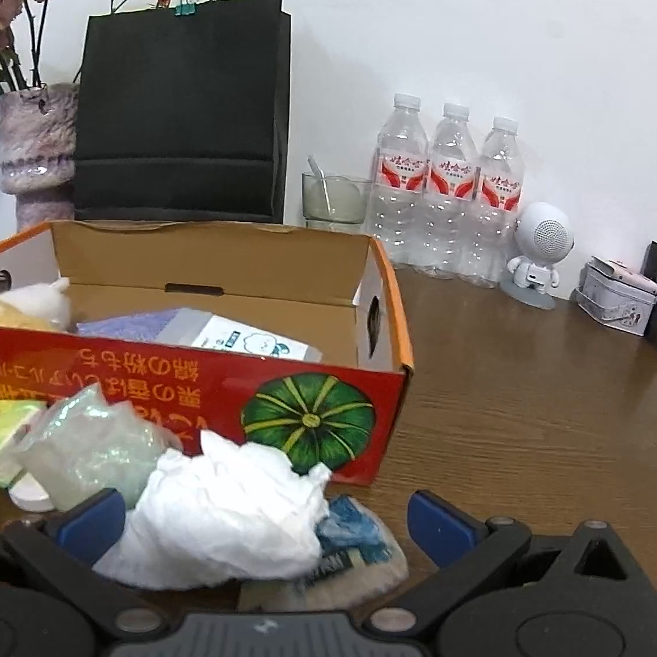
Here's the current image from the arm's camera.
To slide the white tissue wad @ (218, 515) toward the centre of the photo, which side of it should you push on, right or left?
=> left
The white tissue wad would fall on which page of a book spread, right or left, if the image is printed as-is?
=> left
